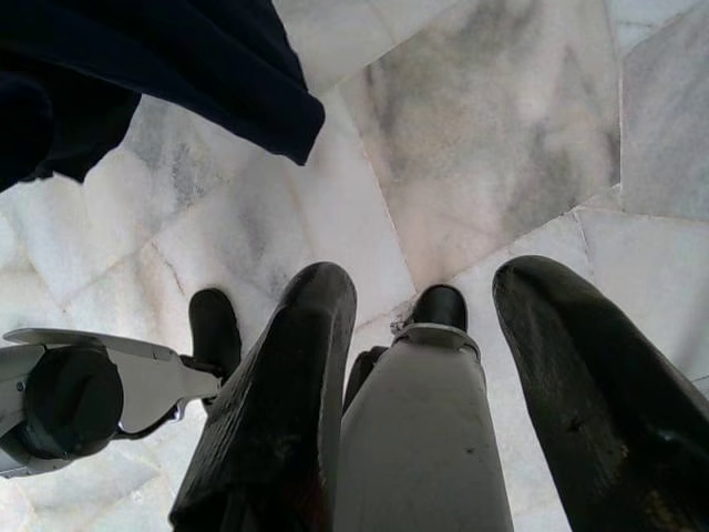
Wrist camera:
Who's farther from the camera here, the surface at (441, 477) or the surface at (259, 221)?
I'd go with the surface at (259, 221).
Who's farther from the camera here, the surface at (484, 172) or the surface at (121, 431)?
I'd go with the surface at (484, 172).
If you stretched a string from the surface at (484, 172) straight to the surface at (441, 477), how long would it be? Round it.
Roughly 50 centimetres in a straight line.
What's the 3D distance the surface at (450, 217) to the surface at (259, 221)? Round it.
Roughly 26 centimetres in a straight line.
What's the depth of the surface at (443, 248) in this frame? Round it.
Its depth is about 60 centimetres.
What depth does the camera see the surface at (450, 217) at? Round it.
Roughly 59 centimetres from the viewpoint.
Let me know the depth of the surface at (684, 92). Round it.
It's about 55 centimetres away.
